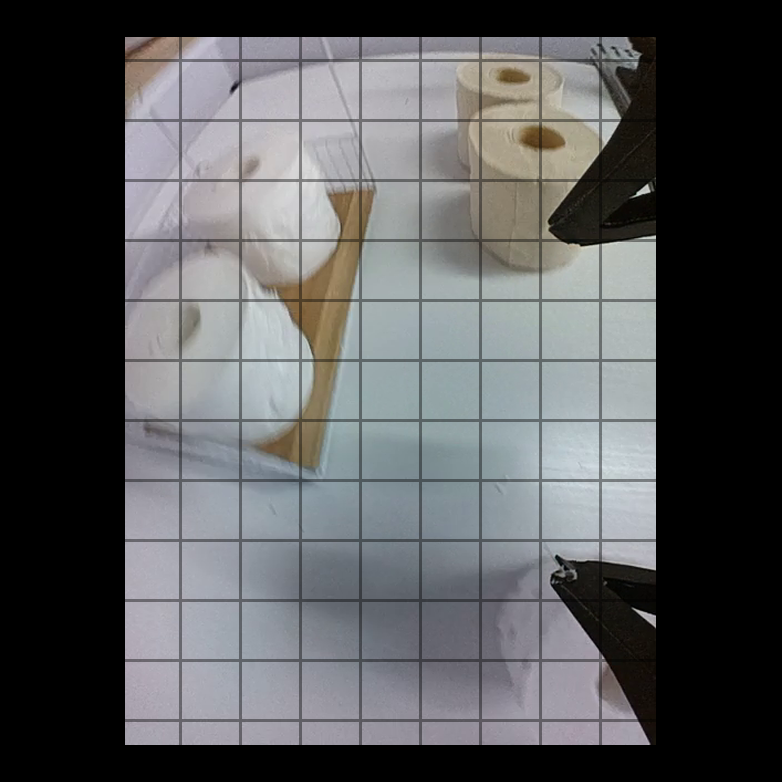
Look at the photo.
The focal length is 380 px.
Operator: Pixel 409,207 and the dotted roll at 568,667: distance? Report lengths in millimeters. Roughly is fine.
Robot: 388
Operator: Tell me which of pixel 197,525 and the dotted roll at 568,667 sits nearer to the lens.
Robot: dotted roll at 568,667
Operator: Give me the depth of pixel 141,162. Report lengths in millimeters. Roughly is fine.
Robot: 454
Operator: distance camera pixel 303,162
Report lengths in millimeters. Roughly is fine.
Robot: 248
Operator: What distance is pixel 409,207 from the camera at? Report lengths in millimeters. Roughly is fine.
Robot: 349
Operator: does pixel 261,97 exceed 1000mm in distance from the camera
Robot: Nope.
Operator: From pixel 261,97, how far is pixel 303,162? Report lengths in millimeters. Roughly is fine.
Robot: 503
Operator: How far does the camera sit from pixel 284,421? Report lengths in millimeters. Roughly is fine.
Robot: 267
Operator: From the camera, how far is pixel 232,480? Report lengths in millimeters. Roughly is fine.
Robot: 296
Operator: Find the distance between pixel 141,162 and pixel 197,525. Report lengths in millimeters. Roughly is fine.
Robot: 592
